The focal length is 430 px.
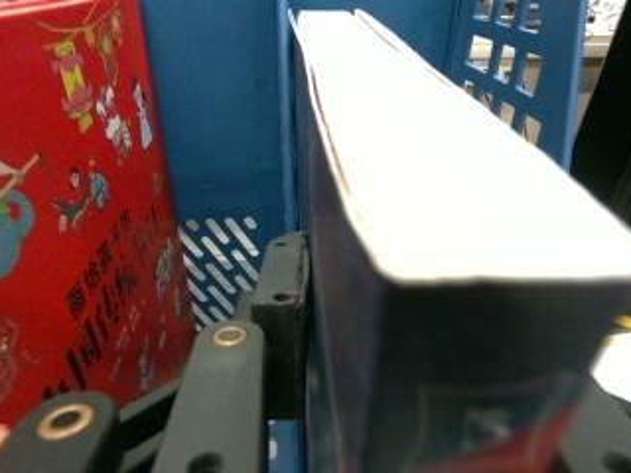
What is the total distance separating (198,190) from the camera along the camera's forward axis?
0.754ft

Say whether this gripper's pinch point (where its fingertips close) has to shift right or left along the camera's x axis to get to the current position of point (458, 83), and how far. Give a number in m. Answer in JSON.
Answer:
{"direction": "right", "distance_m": 0.056}

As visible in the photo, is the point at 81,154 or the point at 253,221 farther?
the point at 253,221

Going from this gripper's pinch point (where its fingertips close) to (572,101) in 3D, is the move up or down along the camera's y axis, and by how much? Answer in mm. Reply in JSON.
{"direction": "up", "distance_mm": 46}

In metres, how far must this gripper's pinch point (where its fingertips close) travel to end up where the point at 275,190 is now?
0.13

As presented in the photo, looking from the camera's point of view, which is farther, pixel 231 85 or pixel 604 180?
pixel 604 180

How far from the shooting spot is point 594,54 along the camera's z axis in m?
1.34

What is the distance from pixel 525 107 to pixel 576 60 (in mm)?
25

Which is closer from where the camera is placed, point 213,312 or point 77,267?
point 77,267

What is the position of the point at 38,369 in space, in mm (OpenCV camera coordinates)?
(-68, 33, 104)

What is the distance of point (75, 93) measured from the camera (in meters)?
0.12

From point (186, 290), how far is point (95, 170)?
0.430ft

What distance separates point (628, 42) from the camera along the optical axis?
3.546ft

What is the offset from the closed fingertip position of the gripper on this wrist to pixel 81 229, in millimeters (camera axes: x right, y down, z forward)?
(-79, -10, 13)

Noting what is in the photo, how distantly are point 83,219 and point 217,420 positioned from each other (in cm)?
9.7

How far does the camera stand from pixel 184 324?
0.809 feet

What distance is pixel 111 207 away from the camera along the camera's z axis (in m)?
0.15

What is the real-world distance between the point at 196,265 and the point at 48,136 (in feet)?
0.50

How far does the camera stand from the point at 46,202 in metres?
0.11

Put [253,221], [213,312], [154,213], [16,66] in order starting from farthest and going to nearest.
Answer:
1. [213,312]
2. [253,221]
3. [154,213]
4. [16,66]

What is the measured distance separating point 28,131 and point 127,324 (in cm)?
8.3

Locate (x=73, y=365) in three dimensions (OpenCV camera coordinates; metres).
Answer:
(-0.069, 0.037, 0.122)

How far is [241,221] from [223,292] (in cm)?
5.3

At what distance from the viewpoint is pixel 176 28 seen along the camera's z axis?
0.615ft

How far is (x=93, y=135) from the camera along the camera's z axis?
0.444 ft

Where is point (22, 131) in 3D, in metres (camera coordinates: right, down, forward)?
(-0.069, -0.025, 0.100)

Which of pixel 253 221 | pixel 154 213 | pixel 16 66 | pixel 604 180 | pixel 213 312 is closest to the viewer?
pixel 16 66
